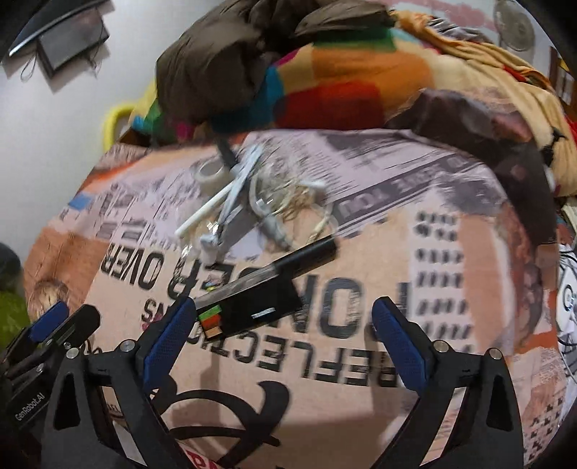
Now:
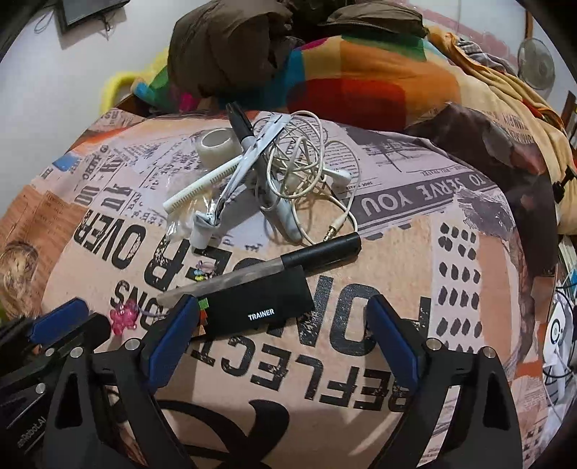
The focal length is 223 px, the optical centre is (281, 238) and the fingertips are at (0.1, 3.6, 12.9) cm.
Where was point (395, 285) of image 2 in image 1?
[374, 275]
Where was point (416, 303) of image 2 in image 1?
[394, 288]
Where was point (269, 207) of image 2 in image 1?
[260, 223]
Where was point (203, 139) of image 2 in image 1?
[200, 170]
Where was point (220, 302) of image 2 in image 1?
[229, 306]
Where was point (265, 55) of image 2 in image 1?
[242, 79]
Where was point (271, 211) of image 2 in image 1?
[261, 227]
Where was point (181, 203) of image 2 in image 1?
[189, 229]
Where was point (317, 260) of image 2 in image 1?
[302, 262]
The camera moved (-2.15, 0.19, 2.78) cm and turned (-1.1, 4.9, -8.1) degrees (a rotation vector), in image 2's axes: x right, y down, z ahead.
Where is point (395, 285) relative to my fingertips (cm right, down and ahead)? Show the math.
In image 1: (374, 275)
Lens distortion: too large to triangulate
Estimated depth ≈ 11.8 cm
Right of the camera ≈ 6.8 cm
Down from the camera ≈ 2.8 cm
Offset = (right, down, depth) - fingertips = (6.8, 2.8, 11.8) - (0.1, 3.6, 12.9) = (6.7, -0.8, -1.1) cm
Would closing now pinch that exact spot? no
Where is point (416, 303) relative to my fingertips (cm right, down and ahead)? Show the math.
In image 1: (394, 288)
Lens distortion: too large to triangulate
Estimated depth ≈ 11.1 cm
Right of the camera ≈ 8.0 cm
Down from the camera ≈ 3.8 cm
Offset = (right, down, depth) - fingertips = (8.0, 3.8, 11.1) - (0.1, 3.6, 12.9) = (7.9, 0.2, -1.8) cm
Would closing now pinch that exact spot? no
